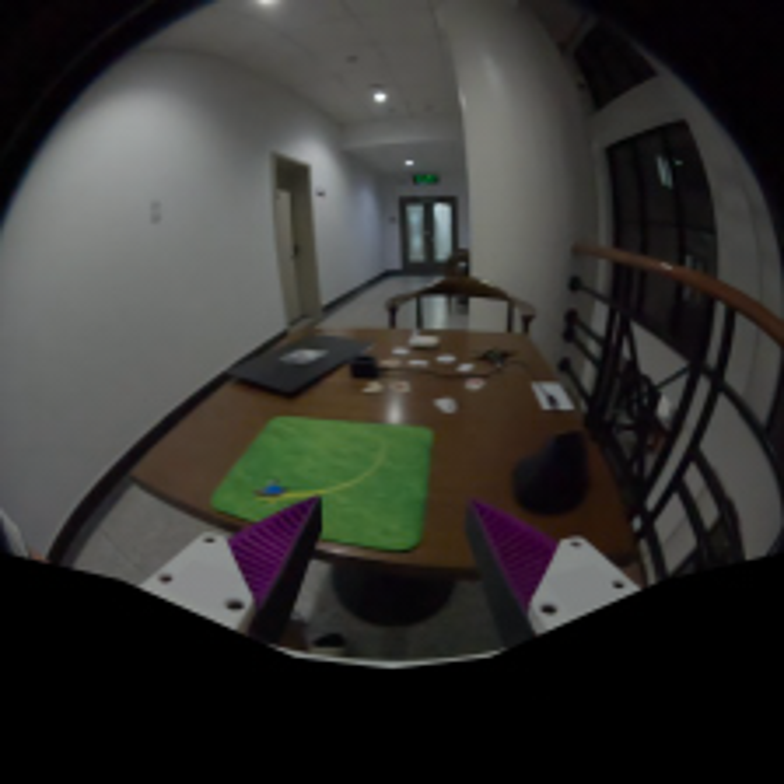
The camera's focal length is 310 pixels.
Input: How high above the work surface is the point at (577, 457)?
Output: 6.0cm.
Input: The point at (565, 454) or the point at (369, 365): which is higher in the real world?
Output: The point at (565, 454).
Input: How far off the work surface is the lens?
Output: 26.7cm.
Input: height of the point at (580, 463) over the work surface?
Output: 5.3cm.
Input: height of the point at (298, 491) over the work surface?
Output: 0.0cm.
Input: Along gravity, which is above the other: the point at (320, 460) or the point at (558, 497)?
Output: The point at (558, 497).
